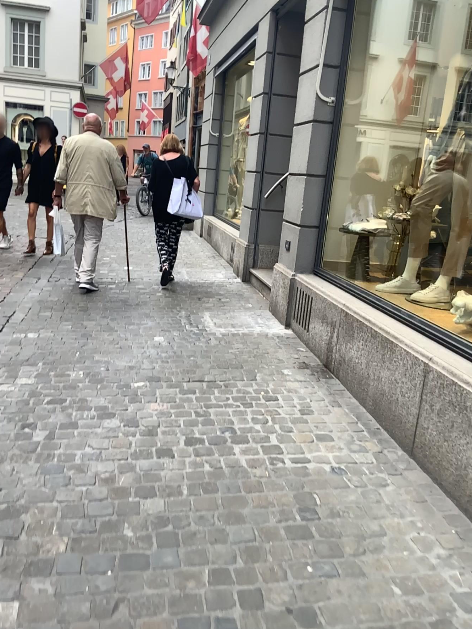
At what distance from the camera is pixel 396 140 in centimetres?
464

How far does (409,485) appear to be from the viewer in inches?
99.2

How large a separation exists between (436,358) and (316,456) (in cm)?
73

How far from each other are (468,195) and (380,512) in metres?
2.10

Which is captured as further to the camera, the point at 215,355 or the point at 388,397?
the point at 215,355

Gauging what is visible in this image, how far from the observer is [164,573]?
1.90m

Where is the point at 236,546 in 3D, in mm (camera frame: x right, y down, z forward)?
(3, 840, 2051)

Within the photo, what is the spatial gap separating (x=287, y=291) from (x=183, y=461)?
2483 mm

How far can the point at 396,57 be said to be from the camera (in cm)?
444

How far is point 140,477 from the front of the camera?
95.5 inches

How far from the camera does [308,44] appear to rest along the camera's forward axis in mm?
4389

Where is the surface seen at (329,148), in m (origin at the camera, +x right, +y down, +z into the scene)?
(0.74, -1.31, 4.44)

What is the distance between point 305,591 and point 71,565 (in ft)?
2.56

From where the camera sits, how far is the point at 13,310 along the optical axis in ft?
15.4

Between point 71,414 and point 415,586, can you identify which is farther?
point 71,414

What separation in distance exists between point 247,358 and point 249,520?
1.87m

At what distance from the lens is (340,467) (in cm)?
262

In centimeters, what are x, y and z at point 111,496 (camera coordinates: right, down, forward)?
(-50, 73, 228)

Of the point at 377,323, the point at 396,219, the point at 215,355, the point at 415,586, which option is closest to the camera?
the point at 415,586

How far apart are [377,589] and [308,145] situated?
3.44 metres

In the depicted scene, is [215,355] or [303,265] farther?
[303,265]

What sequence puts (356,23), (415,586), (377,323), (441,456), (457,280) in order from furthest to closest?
(356,23) > (457,280) > (377,323) > (441,456) > (415,586)

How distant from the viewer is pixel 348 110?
4447 mm
